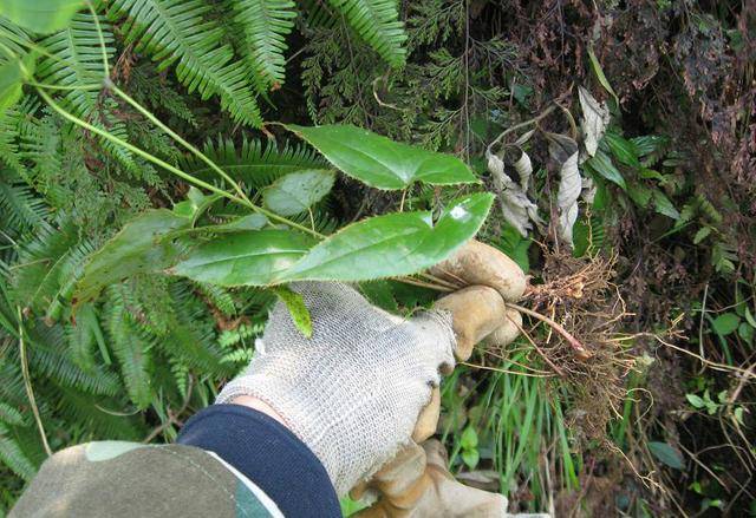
Grasp planning: width of the white knit glove at (346, 376), in cm?
Answer: Side to side, the width of the white knit glove at (346, 376) is about 9.5 centimetres.
how wide would u say the plant stem at (171, 168) is
I need it in cm.
Answer: To fit around the plant stem at (171, 168), the fingers should spread 0.2 centimetres.
Along the viewing direction, how far away is the glossy green leaf at (392, 243), in cm?
Answer: The z-distance from the camera to the glossy green leaf at (392, 243) is 37.4 centimetres.
Checking: how far is the white knit glove at (346, 376) from my camera right now, in cm?
Answer: The depth at the white knit glove at (346, 376) is 44.9 centimetres.
Length of the dried leaf at (566, 182) (longest side), in cm?
Answer: Judging from the image, the dried leaf at (566, 182) is about 6.5 centimetres long.
